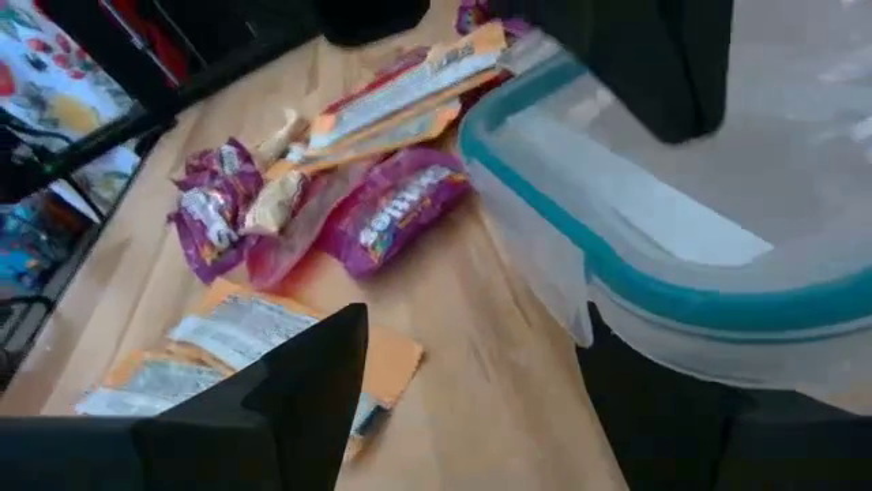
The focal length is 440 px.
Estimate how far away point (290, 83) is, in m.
0.49
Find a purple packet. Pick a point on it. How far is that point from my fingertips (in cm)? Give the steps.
Where the fingertips would meet: pixel (473, 322), depth ≈ 10.9 cm
Purple packet: pixel (413, 188), depth ≈ 22.8 cm
Ahead = object depth - fingertip depth = 22.8 - 10.9 = 11.9 cm
Right of the fingertips ≈ -1.9 cm
Down from the fingertips ≈ -4.9 cm
Total distance = sqrt(ahead^2 + right^2 + down^2) = sqrt(11.9^2 + (-1.9)^2 + (-4.9)^2) = 13.0 cm
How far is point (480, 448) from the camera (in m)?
0.14
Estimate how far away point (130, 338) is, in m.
0.26
